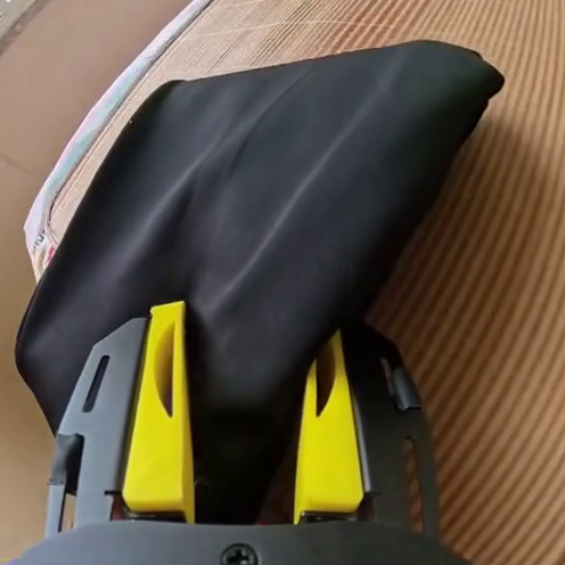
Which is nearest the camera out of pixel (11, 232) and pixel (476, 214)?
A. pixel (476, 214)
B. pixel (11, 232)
A
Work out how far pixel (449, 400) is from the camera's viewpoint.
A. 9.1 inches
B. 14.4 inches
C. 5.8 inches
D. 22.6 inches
C
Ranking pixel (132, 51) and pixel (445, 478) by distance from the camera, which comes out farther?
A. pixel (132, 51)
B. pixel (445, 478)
A
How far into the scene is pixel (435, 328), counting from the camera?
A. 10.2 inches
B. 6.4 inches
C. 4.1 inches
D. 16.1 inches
B
